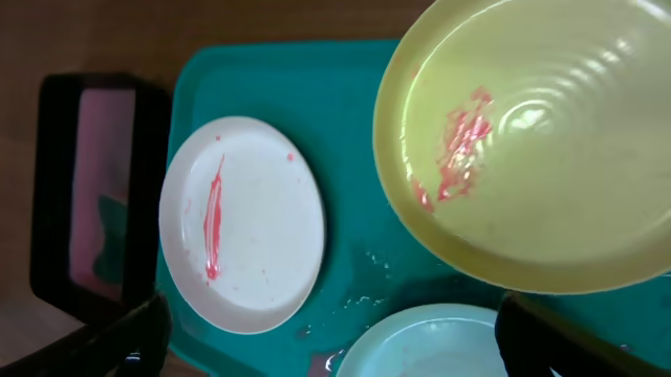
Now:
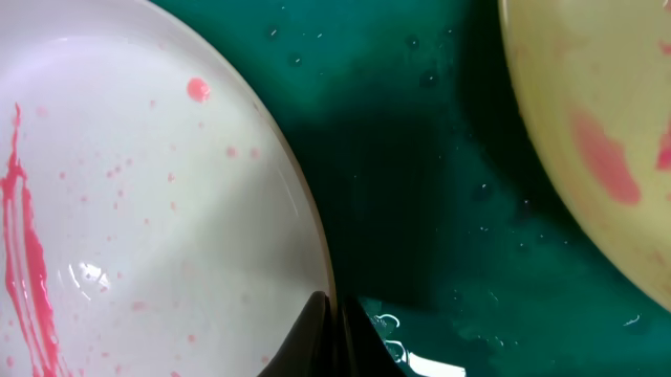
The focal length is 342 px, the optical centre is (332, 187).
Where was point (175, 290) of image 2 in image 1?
[269, 237]
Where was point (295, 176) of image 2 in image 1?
[318, 196]
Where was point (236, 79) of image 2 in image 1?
[302, 158]
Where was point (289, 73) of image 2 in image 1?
[321, 158]
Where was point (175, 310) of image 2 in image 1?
[268, 246]
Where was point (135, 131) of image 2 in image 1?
[265, 173]
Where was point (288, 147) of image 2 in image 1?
[317, 185]
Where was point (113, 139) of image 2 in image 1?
[256, 175]
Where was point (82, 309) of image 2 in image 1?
[232, 243]
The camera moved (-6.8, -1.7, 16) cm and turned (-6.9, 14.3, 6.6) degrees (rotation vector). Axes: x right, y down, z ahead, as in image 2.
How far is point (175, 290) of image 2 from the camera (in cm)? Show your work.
Match in image 1: (269, 237)
Lens distortion: small
Without the rotation = (269, 237) rotated by (6.9, -14.3, -6.6) degrees = (180, 210)
Shift in y = 210 − 290 = -80 px
Pixels from centre = 210 − 187 = 23 px
Depth = (focal length × move down − pixels from centre × move ahead) ÷ shift = (342 × (-1.7) − 23 × 16) ÷ (-80) = (-581.4 − 368) ÷ (-80) = -949.4 ÷ (-80) = 11.9 cm
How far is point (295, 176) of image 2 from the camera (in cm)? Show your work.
Match in image 1: (318, 196)
Lens distortion: small
Without the rotation = (318, 196) rotated by (6.9, -14.3, -6.6) degrees = (228, 161)
Shift in x = 228 − 295 = -67 px
Pixels from centre = 228 − 332 = -104 px
Depth = (focal length × move right − pixels from centre × move ahead) ÷ shift = (342 × (-6.8) − (-104) × 16) ÷ (-67) = (-2325.6 − (-1664)) ÷ (-67) = -661.6 ÷ (-67) = 9.9 cm
